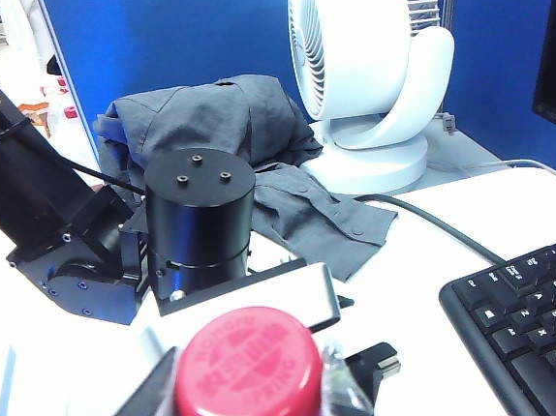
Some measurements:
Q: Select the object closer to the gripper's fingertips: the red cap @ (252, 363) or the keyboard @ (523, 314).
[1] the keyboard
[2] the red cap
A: 2
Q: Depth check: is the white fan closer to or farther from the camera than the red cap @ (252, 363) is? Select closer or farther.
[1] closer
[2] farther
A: 2
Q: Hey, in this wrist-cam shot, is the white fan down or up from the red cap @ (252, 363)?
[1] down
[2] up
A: 2
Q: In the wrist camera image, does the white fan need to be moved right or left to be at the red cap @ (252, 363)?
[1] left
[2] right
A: 1
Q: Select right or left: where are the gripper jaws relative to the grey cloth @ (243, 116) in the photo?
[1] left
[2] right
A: 2
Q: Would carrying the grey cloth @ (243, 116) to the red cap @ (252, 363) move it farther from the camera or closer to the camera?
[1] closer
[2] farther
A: 1
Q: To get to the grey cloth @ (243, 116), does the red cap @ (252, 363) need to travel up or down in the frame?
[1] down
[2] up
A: 2
